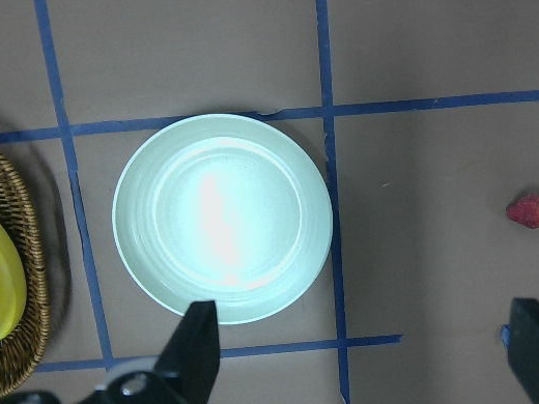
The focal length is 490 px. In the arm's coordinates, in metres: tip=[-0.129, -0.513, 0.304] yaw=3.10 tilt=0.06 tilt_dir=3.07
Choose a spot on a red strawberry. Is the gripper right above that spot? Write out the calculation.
Red strawberry: at (530, 211)
Going straight down, the gripper lands at: (327, 170)
Error right in the image ≈ 0.187 m
Error up in the image ≈ -0.039 m
Image right, in the arm's axes = (cos(yaw), sin(yaw)) = (cos(3.10), sin(3.10)) = (-0.999, 0.042)
Image up, in the arm's axes = (-sin(yaw), cos(yaw)) = (-0.042, -0.999)
Move = error right × image right + error up × image up = 0.187 × (-0.999, 0.042) + (-0.039) × (-0.042, -0.999) = (-0.185, 0.047) m
New position = tip + move = (-0.129, -0.513) + (-0.185, 0.047) = (-0.314, -0.466) m
Distance to move = √((-0.185)² + 0.047²) = 0.191 m
Lined up (within 0.02 m)? 0.191 ≥ 0.02, so no
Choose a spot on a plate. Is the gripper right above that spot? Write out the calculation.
Plate: at (221, 206)
Going straight down, the gripper lands at: (327, 170)
Error right in the image ≈ -0.100 m
Error up in the image ≈ -0.032 m
Image right, in the arm's axes = (cos(yaw), sin(yaw)) = (cos(3.10), sin(3.10)) = (-0.999, 0.042)
Image up, in the arm's axes = (-sin(yaw), cos(yaw)) = (-0.042, -0.999)
Move = error right × image right + error up × image up = -0.100 × (-0.999, 0.042) + (-0.032) × (-0.042, -0.999) = (0.101, 0.028) m
New position = tip + move = (-0.129, -0.513) + (0.101, 0.028) = (-0.028, -0.485) m
Distance to move = √(0.101² + 0.028²) = 0.105 m
Lined up (within 0.02 m)? 0.105 ≥ 0.02, so no
